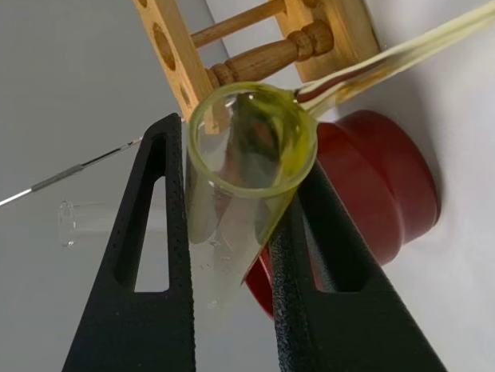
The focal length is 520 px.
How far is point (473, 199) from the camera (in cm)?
21.8
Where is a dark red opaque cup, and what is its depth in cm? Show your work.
Location: (371, 160)
Edge pixels: (346, 115), (415, 238)
Apparent size = √((415 - 346)² + (238 - 115)²) = 141 px
Physical size ≈ 6.7 cm
Distance = focal length · physical size / apparent size = 520 · 6.7 / 141 = 24.7 cm
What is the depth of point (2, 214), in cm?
42.2
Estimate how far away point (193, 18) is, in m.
0.44
